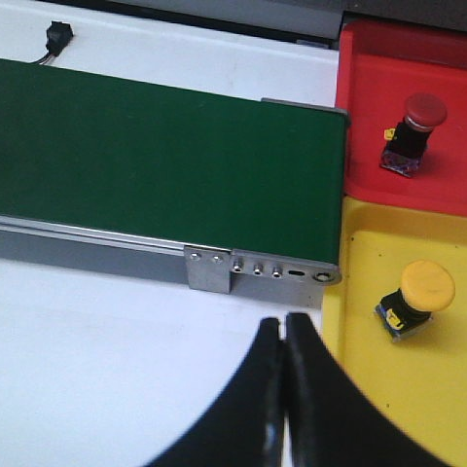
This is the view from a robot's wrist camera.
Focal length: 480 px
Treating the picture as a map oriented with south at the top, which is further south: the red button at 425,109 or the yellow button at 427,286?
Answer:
the red button
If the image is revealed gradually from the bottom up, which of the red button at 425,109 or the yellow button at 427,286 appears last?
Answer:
the red button
